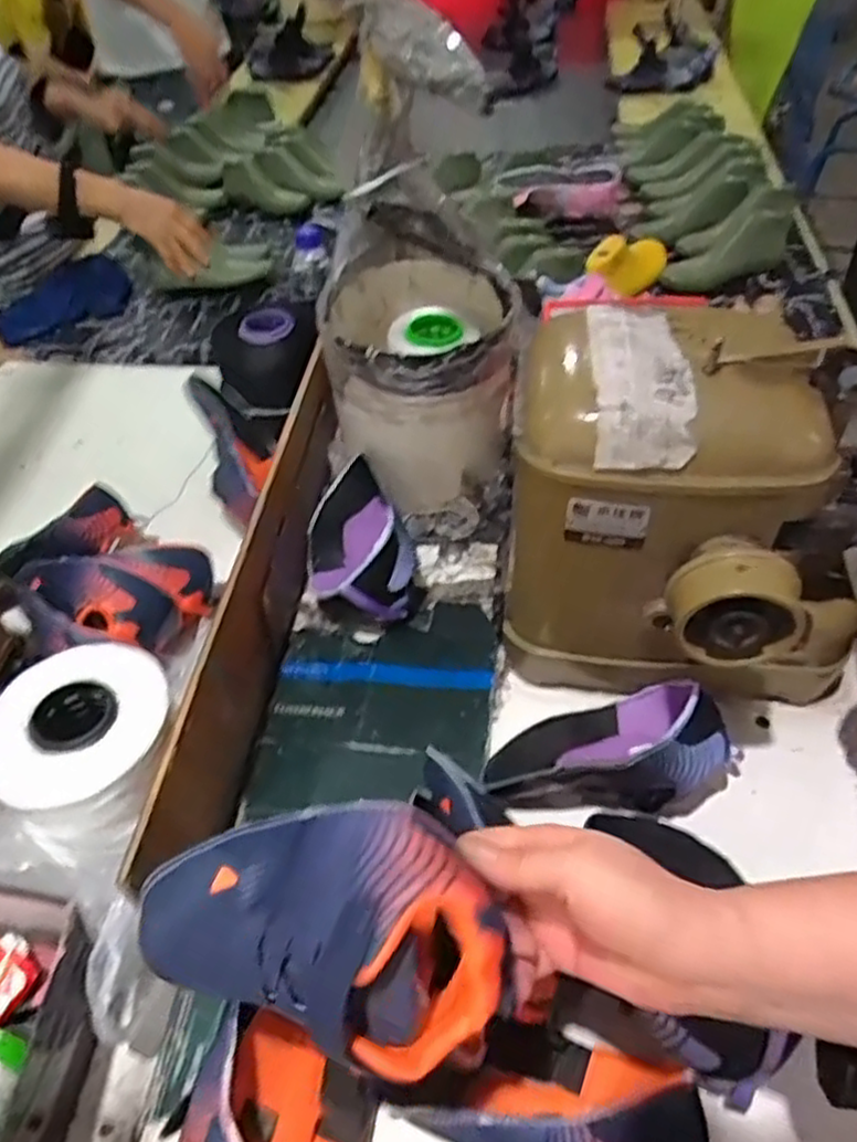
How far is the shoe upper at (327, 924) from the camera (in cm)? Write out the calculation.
Opposite edges: (138, 943), (515, 943)
Physical span: about 17.5 cm
Span in pixels = 515 - 138 = 377 px
Focal length: about 780 px
Distance from the camera = focal length * physical span / span in pixels = 780 * 17.5 / 377 = 36.2 cm
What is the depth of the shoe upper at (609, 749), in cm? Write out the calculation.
Opposite edges: (488, 793), (723, 718)
Physical span: about 19.5 cm
Span in pixels = sqrt((723 - 488)^2 + (793 - 718)^2) = 247 px
Distance from the camera = focal length * physical span / span in pixels = 780 * 19.5 / 247 = 61.6 cm
